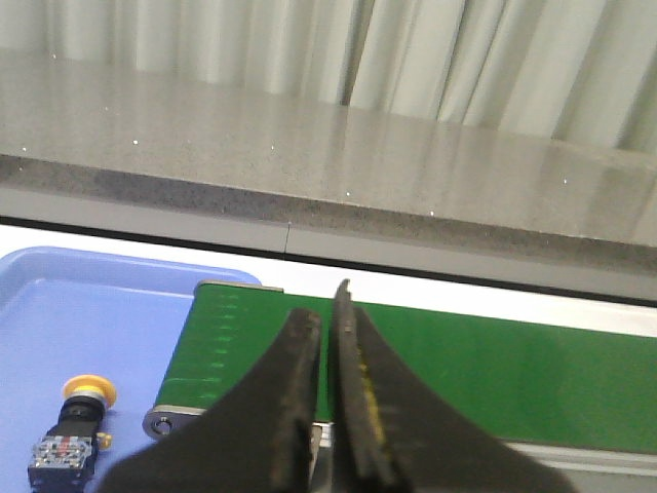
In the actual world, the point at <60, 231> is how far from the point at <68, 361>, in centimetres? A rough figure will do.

26 cm

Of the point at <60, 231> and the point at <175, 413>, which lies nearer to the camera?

The point at <175, 413>

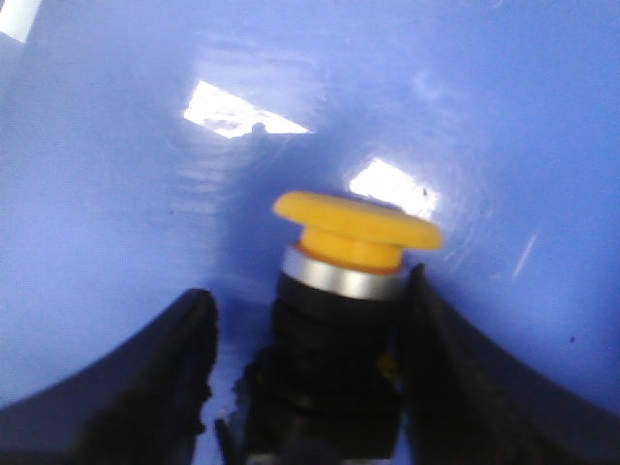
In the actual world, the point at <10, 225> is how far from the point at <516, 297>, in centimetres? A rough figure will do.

14 cm

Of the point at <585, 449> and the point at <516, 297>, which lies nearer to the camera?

The point at <585, 449>

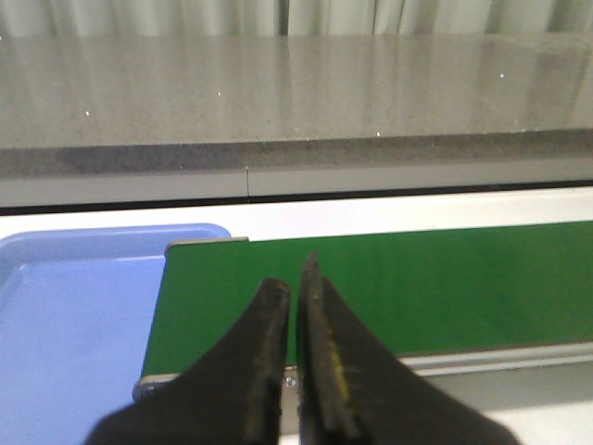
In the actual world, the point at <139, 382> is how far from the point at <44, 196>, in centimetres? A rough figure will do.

40 cm

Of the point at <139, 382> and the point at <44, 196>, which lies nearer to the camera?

The point at <139, 382>

